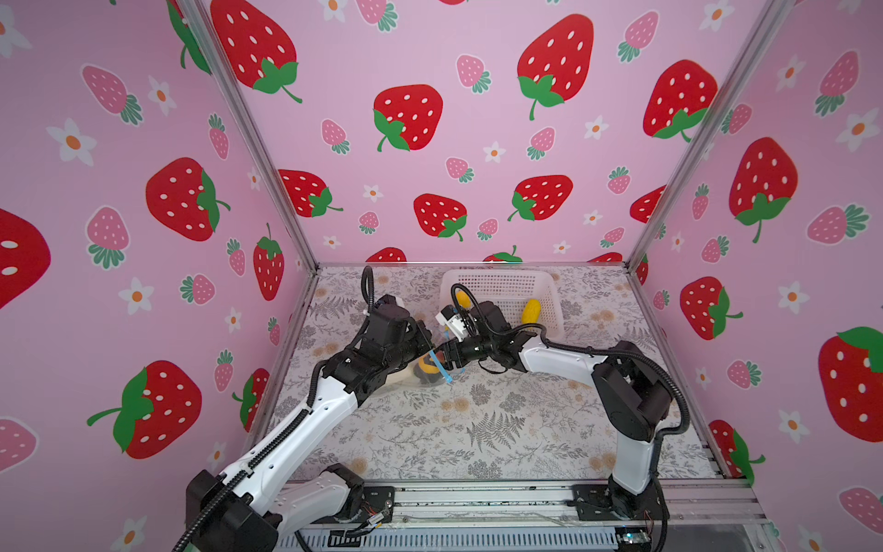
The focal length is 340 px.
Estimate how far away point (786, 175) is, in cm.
69.0
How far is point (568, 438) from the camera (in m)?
0.850
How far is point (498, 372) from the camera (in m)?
0.793
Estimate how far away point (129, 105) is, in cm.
57.2
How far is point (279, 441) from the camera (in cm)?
44.0
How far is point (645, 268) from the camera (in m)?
1.215
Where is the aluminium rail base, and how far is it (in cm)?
(696, 516), 74.0 cm
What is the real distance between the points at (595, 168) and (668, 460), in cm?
81.1
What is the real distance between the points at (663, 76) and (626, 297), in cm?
64.1
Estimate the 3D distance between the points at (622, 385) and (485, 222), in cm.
76.1
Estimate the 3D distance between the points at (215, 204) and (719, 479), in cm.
136.4
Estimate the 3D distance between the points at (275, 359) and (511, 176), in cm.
92.4
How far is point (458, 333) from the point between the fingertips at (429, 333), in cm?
7.1
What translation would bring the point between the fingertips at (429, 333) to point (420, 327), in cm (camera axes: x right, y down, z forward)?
-1.0, -2.4, -10.9
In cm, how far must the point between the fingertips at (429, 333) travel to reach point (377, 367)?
24.7
